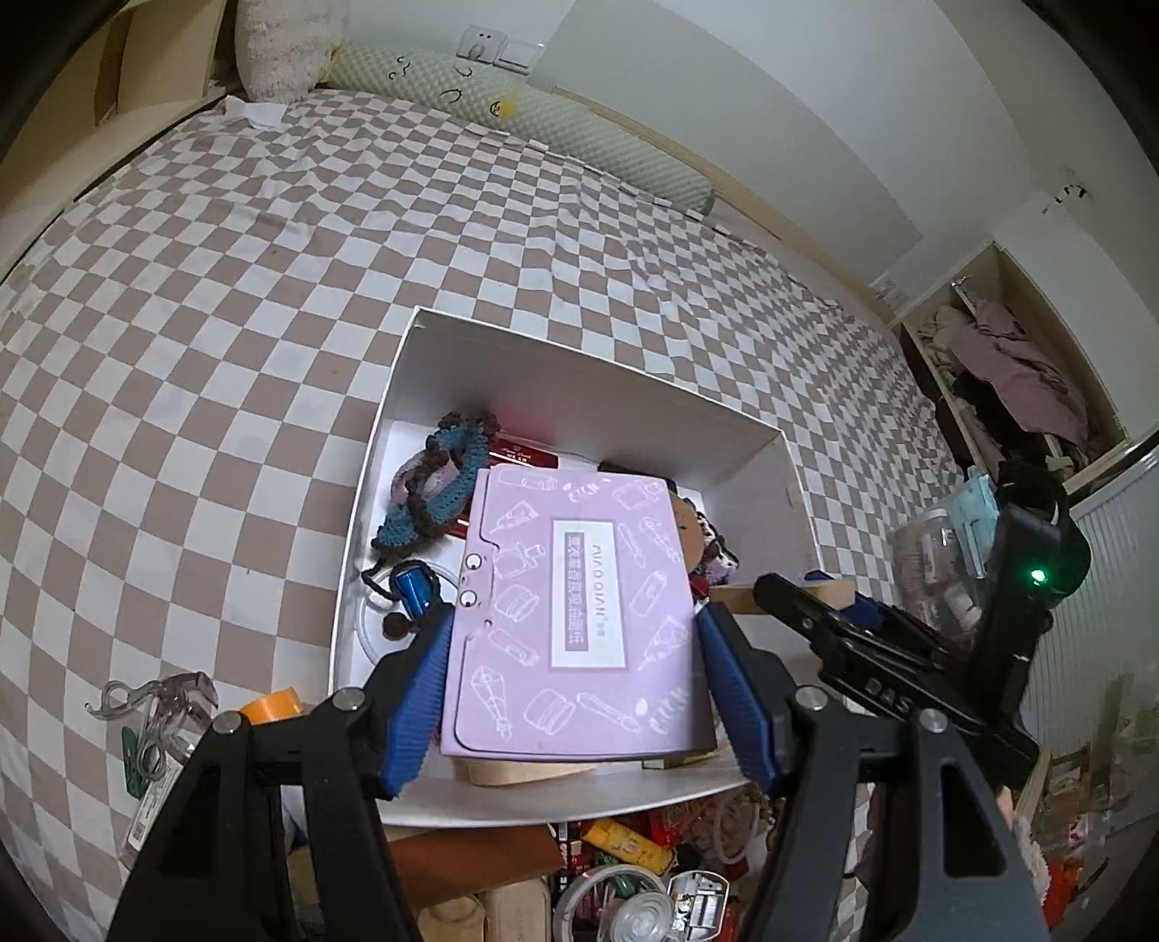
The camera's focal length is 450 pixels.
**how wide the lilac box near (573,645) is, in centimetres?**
Looks like 6.3 centimetres.

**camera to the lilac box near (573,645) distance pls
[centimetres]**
Depth: 10.8 centimetres.

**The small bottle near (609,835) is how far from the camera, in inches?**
It's 9.1 inches away.

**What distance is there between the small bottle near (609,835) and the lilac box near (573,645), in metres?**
It comes to 0.227 metres.

